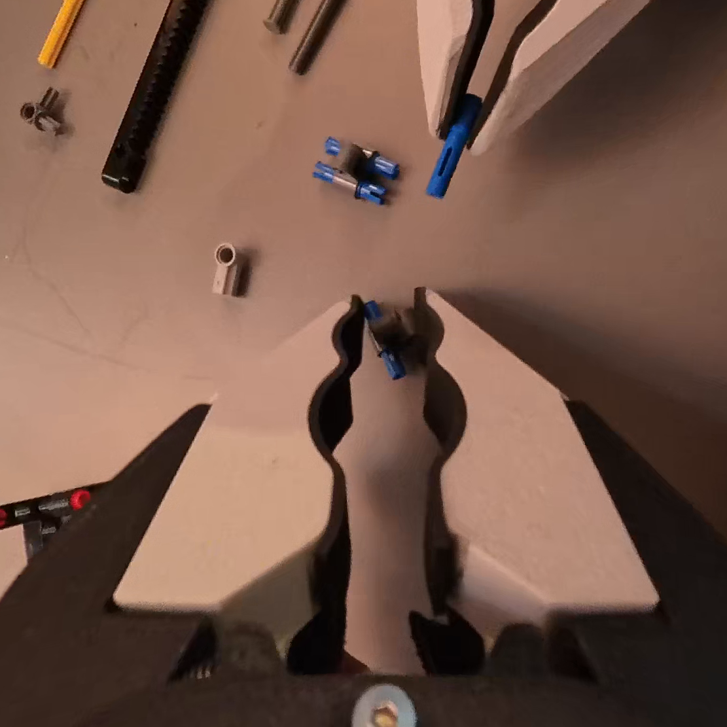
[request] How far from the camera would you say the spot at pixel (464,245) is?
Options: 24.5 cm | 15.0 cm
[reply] 15.0 cm
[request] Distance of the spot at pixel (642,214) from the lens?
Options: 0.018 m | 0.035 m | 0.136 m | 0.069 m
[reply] 0.136 m
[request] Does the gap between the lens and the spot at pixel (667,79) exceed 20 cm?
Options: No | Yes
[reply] No
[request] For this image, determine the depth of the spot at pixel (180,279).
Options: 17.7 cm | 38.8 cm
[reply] 17.7 cm
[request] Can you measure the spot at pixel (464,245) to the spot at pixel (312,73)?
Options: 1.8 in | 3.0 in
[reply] 3.0 in
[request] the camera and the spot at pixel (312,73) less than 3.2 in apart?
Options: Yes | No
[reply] No
